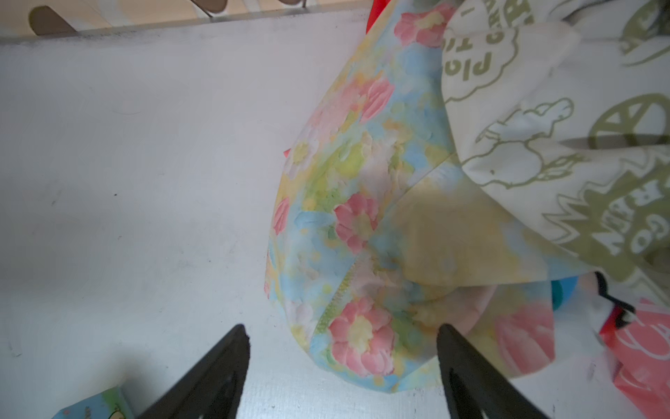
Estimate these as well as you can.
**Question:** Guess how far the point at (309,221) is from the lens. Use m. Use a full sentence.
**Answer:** The distance from the camera to the point at (309,221) is 0.156 meters.

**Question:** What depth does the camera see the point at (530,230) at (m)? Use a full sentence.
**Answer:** In camera coordinates, the point at (530,230) has a depth of 0.107 meters.

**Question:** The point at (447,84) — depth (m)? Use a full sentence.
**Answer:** From where the picture was taken, the point at (447,84) is about 0.107 meters away.

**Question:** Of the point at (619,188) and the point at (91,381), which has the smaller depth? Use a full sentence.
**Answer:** From the camera's viewpoint, the closer of the point at (619,188) and the point at (91,381) is the point at (619,188).

